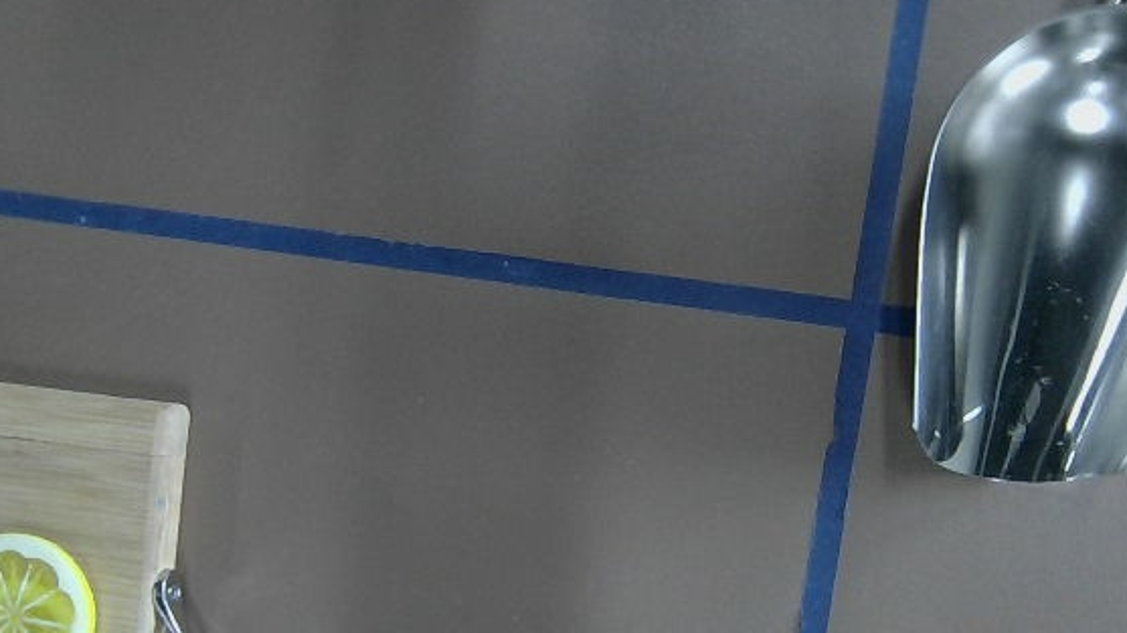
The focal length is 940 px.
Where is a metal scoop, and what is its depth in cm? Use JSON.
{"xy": [1051, 265], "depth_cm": 29.1}
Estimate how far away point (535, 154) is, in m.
0.333
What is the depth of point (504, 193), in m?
0.335
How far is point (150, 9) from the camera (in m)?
0.346
